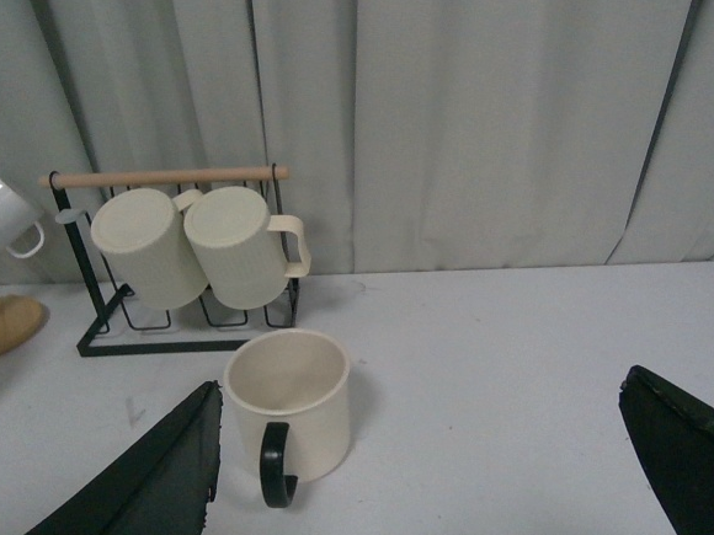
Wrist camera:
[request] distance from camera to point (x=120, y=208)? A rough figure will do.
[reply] 45 cm
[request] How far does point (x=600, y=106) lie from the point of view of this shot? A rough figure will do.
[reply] 52 cm
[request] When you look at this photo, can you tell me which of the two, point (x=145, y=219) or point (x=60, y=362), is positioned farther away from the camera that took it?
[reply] point (x=60, y=362)
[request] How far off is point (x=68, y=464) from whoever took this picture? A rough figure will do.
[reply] 40 cm
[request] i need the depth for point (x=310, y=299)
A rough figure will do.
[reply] 61 cm
